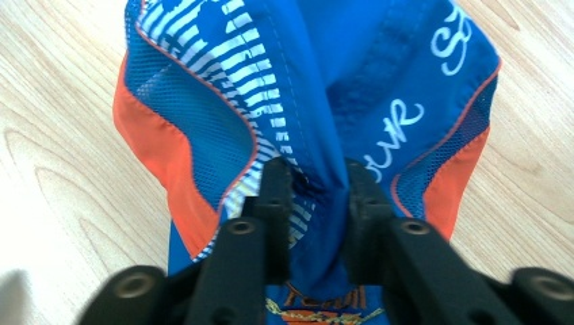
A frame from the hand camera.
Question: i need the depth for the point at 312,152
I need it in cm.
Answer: approximately 8.9 cm

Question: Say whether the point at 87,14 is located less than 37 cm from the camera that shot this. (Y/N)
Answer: Y

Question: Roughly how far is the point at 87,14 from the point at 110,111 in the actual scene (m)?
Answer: approximately 0.063 m

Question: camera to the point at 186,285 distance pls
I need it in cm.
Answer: approximately 6.4 cm

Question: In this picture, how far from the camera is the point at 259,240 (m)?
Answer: approximately 0.066 m

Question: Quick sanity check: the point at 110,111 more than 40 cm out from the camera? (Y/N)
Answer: N

